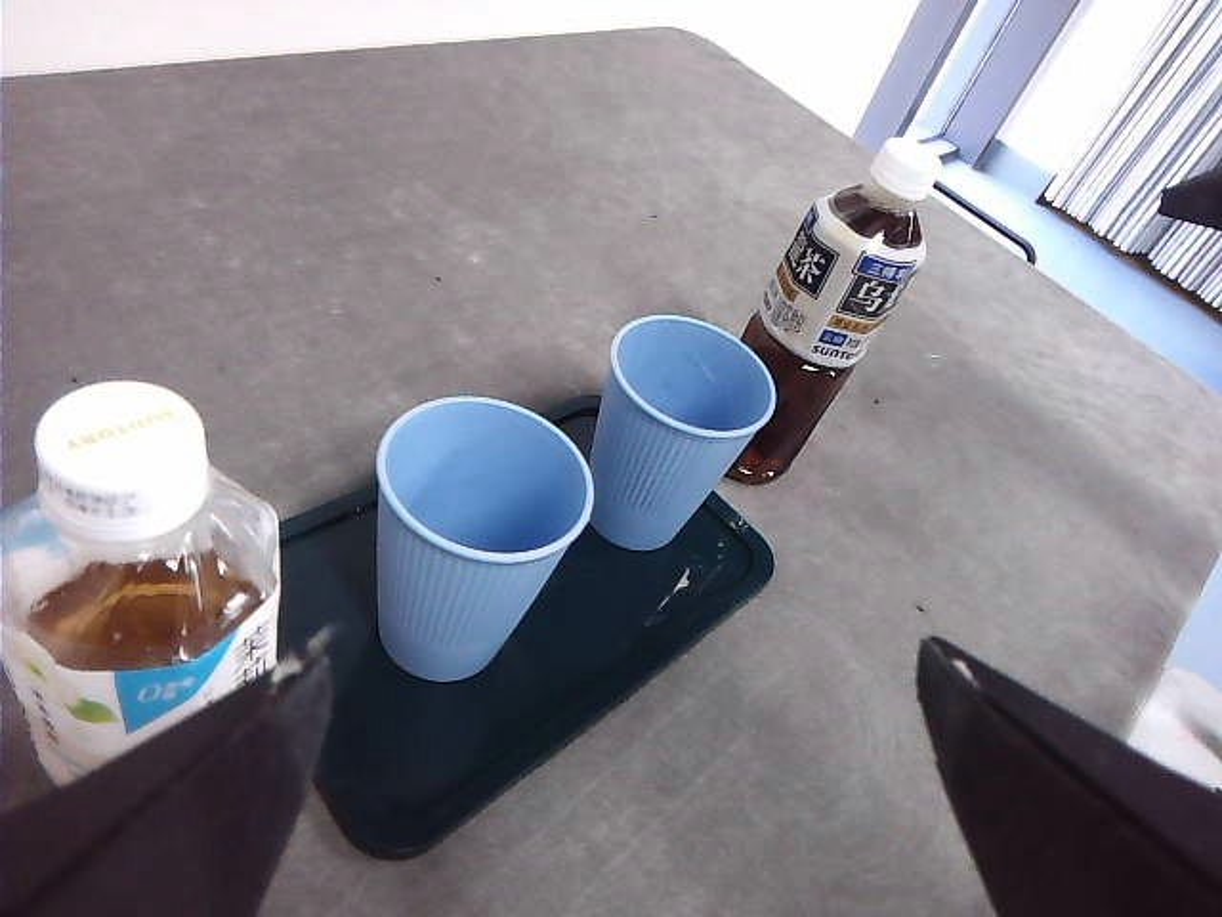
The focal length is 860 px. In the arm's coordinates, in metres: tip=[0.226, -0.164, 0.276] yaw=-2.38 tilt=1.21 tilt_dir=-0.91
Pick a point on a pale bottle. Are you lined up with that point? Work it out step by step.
Pale bottle: at (125, 575)
Going straight down, the gripper lands: below the picture
Error right in the picture ≈ -0.095 m
Error up in the picture ≈ 0.051 m
Picture right, in the arm's axes = (cos(yaw), sin(yaw)) = (cos(-2.38), sin(-2.38)) = (-0.724, -0.690)
Picture up, in the arm's axes = (-sin(yaw), cos(yaw)) = (0.690, -0.724)
Move = error right · picture right + error up · picture up = -0.095 · (-0.724, -0.690) + 0.051 · (0.690, -0.724) = (0.104, 0.029) m
Target = tip + move = (0.226, -0.164) + (0.104, 0.029) = (0.330, -0.135) m
Distance to move = √(0.104² + 0.029²) = 0.108 m
Lined up (within 0.02 m)? 0.108 ≥ 0.02, so no
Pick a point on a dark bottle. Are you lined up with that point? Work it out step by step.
Dark bottle: at (835, 287)
Going straight down, the gripper lands: below the picture
Error right in the picture ≈ 0.134 m
Error up in the picture ≈ 0.316 m
Picture right, in the arm's axes = (cos(yaw), sin(yaw)) = (cos(-2.38), sin(-2.38)) = (-0.724, -0.690)
Picture up, in the arm's axes = (-sin(yaw), cos(yaw)) = (0.690, -0.724)
Move = error right · picture right + error up · picture up = 0.134 · (-0.724, -0.690) + 0.316 · (0.690, -0.724) = (0.121, -0.321) m
Target = tip + move = (0.226, -0.164) + (0.121, -0.321) = (0.347, -0.485) m
Distance to move = √(0.121² + (-0.321)²) = 0.343 m
Lined up (within 0.02 m)? 0.343 ≥ 0.02, so no
